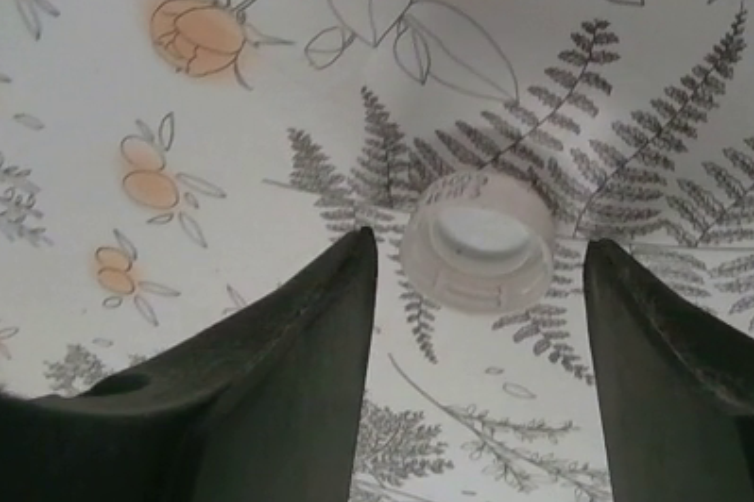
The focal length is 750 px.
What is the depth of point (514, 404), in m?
0.189
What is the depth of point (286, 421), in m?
0.083
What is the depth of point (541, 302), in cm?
16.6
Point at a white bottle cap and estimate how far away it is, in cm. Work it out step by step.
Position in the image: (477, 242)
Edge pixels: (403, 242), (552, 242)
Size in the image = 552 - 403 = 149 px
Real size ~ 3.0 cm
Depth = focal length * real size / size in the image = 750 * 3.0 / 149 = 15.1 cm
